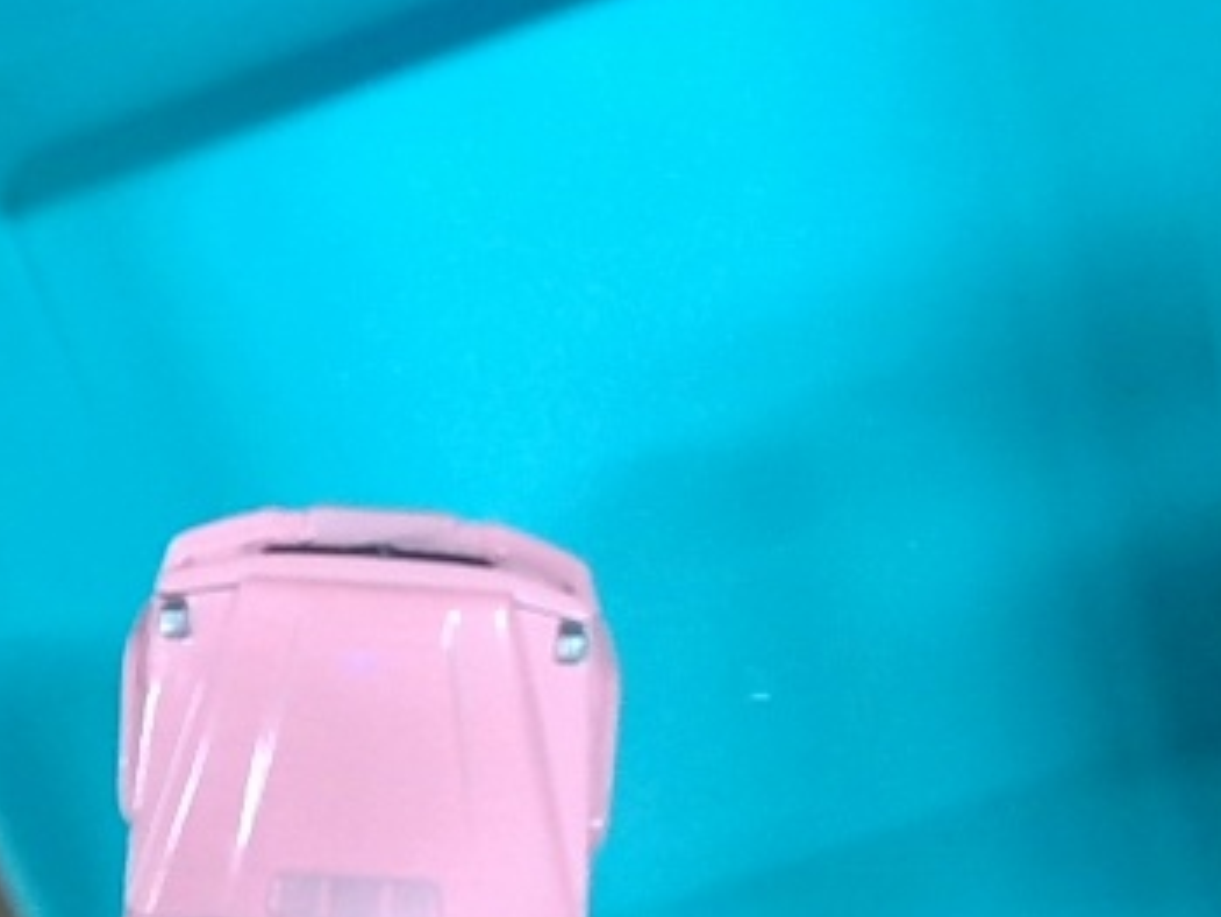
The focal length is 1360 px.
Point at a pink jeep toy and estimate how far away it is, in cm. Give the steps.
Pixel: (368, 692)
Endpoints: (122, 803), (600, 823)
Size in the image = sqrt((600 - 122)**2 + (823 - 803)**2) = 478 px
Actual size ~ 4.7 cm
Distance = focal length * actual size / size in the image = 1360 * 4.7 / 478 = 13.4 cm
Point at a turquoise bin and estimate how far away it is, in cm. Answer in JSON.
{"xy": [995, 305], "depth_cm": 27.0}
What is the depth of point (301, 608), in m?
0.130
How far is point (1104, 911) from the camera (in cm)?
30.6
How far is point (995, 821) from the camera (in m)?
0.300
